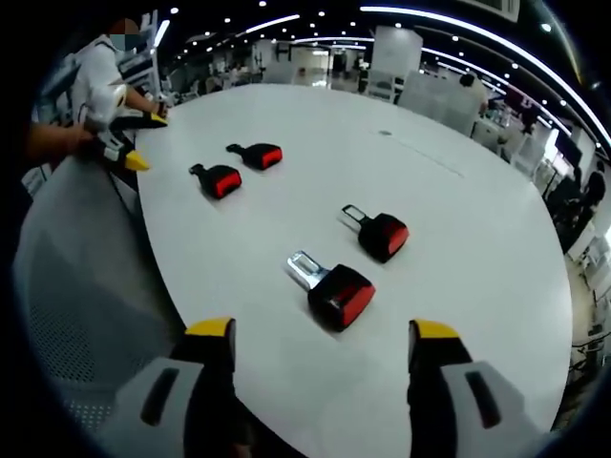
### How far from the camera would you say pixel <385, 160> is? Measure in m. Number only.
0.382

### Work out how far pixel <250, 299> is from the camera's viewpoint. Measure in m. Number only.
0.184

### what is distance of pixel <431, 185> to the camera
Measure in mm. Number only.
334

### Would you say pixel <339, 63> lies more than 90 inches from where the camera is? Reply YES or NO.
YES

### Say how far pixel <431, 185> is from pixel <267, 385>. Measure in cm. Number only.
40.2

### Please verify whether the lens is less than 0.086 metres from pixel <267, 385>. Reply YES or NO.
NO

